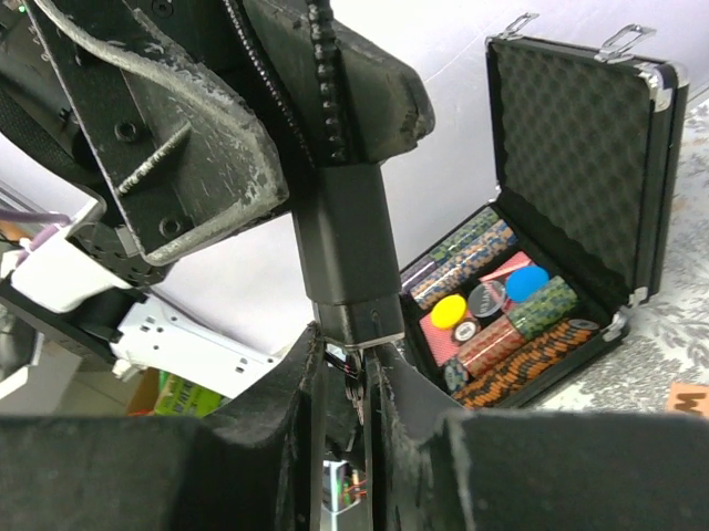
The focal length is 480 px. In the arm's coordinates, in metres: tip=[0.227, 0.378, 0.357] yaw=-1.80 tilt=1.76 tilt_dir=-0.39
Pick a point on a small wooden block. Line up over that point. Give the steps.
Small wooden block: at (697, 401)
Where the gripper would land: (345, 329)
Error right in the image ≈ 0.078 m
Error up in the image ≈ 0.122 m (measured parallel to the ground, though from here the point appears below the landing spot)
Image right, in the arm's axes = (cos(yaw), sin(yaw)) = (cos(-1.80), sin(-1.80)) = (-0.227, -0.974)
Image up, in the arm's axes = (-sin(yaw), cos(yaw)) = (0.974, -0.227)
Move = error right · image right + error up · image up = 0.078 · (-0.227, -0.974) + 0.122 · (0.974, -0.227) = (0.101, -0.104) m
New position = tip + move = (0.227, 0.378) + (0.101, -0.104) = (0.328, 0.274) m
Length of the move = √(0.101² + (-0.104)²) = 0.145 m
Lined up already (within 0.02 m)? 0.145 ≥ 0.02, so no
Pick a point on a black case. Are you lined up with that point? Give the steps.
Black case: at (586, 102)
Where the gripper would land: (345, 329)
Error right in the image ≈ 0.146 m
Error up in the image ≈ 0.322 m
Image right, in the arm's axes = (cos(yaw), sin(yaw)) = (cos(-1.80), sin(-1.80)) = (-0.227, -0.974)
Image up, in the arm's axes = (-sin(yaw), cos(yaw)) = (0.974, -0.227)
Move = error right · image right + error up · image up = 0.146 · (-0.227, -0.974) + 0.322 · (0.974, -0.227) = (0.280, -0.215) m
New position = tip + move = (0.227, 0.378) + (0.280, -0.215) = (0.507, 0.163) m
Length of the move = √(0.280² + (-0.215)²) = 0.353 m
Lined up (within 0.02 m)? 0.353 ≥ 0.02, so no
